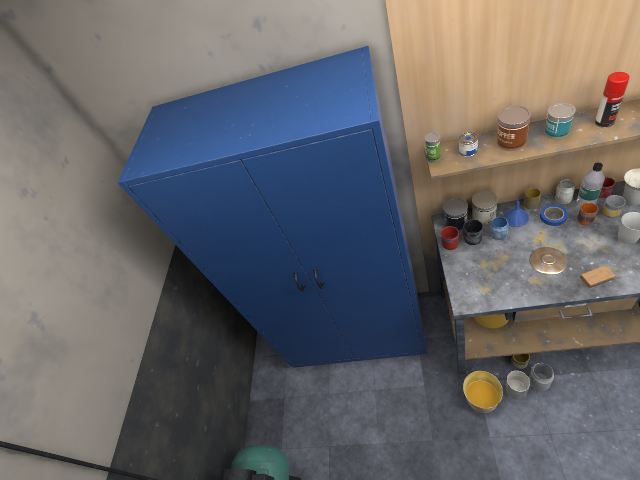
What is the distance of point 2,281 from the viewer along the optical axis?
122.5 centimetres

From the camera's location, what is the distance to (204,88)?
1571mm

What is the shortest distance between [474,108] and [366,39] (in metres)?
0.536

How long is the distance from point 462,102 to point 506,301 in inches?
33.99

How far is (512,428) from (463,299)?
91.3cm

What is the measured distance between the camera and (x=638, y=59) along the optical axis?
1456 millimetres

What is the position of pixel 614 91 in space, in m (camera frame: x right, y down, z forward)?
(1.050, -0.530, 1.419)

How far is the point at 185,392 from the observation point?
200.5 centimetres

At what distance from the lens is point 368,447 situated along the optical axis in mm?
2285

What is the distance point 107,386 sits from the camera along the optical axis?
1.545m

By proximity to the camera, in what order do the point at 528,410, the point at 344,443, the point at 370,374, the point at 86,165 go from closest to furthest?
the point at 86,165, the point at 528,410, the point at 344,443, the point at 370,374

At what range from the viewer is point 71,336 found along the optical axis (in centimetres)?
142.8

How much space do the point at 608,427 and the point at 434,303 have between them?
43.29 inches

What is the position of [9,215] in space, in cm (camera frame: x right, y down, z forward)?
(-100.1, -7.9, 128.3)

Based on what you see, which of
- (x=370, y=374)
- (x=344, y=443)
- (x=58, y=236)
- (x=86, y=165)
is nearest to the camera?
(x=58, y=236)

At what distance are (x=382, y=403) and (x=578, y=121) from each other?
1.800 meters

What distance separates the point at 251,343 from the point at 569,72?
2387mm

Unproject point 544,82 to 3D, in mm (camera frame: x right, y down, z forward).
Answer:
(863, -605, 1529)

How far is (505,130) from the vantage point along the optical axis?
1.540 meters

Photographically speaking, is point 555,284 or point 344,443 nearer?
point 555,284

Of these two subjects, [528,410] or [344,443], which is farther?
[344,443]

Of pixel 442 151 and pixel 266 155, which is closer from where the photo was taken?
pixel 266 155

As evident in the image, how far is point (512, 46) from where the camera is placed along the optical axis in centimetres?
142.2
